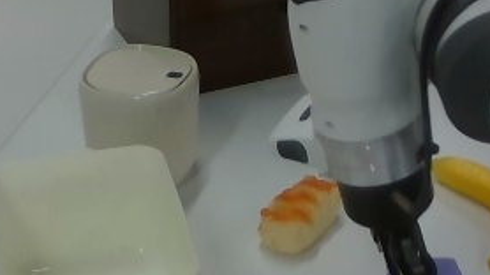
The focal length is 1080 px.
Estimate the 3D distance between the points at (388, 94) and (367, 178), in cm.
7.7
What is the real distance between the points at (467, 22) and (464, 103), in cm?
5.4
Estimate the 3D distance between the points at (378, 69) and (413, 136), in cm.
7.5
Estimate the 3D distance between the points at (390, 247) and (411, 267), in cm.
3.9
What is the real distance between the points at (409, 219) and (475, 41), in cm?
20.6
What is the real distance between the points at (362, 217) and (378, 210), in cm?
1.8
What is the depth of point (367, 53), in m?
0.758
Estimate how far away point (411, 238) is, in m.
0.881
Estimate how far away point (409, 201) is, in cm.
85.7
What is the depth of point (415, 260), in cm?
87.4
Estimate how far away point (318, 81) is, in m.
0.788
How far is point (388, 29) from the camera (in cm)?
75.3
